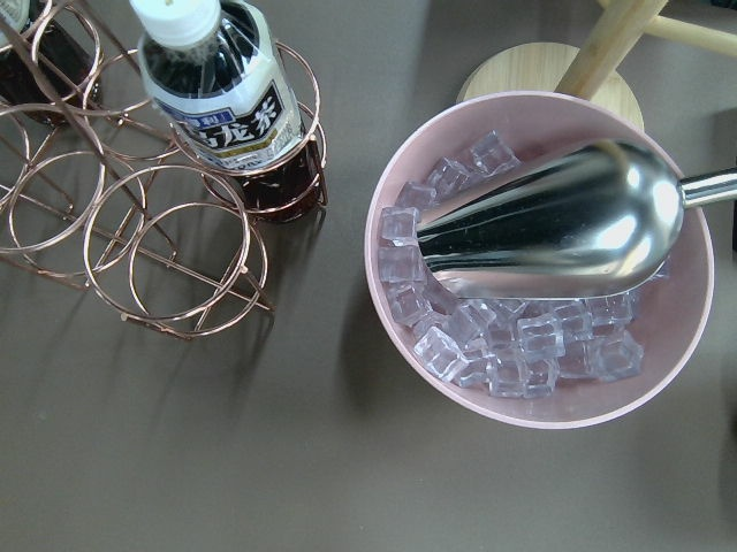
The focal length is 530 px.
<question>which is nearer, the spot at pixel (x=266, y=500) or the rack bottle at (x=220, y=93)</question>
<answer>the rack bottle at (x=220, y=93)</answer>
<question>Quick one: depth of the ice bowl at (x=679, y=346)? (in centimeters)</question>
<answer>approx. 29.9 cm</answer>
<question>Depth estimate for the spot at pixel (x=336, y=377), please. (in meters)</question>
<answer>approx. 0.379 m</answer>
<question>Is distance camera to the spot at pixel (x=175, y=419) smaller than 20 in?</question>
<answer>yep</answer>
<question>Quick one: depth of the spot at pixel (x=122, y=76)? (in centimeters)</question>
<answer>approx. 42.8 cm</answer>
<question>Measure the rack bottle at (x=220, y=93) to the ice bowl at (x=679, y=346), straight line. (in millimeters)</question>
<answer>approx. 275 mm</answer>
